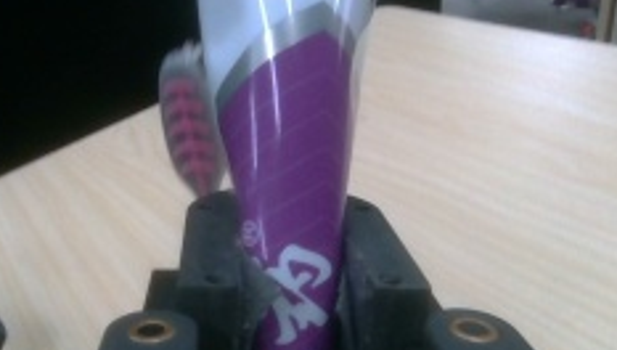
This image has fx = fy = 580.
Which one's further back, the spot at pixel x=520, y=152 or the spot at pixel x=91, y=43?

the spot at pixel x=91, y=43

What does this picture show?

It shows a robot or hand-held gripper grasping a glossy, colourful item over a pale wooden surface.

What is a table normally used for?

Putting things on or working at.

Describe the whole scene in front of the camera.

A black gripper is holding a shiny purple, silver and white tube-shaped package above a light wood-grain table. Behind it on the left is a grey and pink object that looks like a brush head. The area beyond the table is dark on the left, with a blurry background at the top right.

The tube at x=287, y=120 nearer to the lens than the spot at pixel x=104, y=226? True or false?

true

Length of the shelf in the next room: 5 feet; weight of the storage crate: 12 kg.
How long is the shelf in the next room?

The shelf in the next room is 5 feet long.

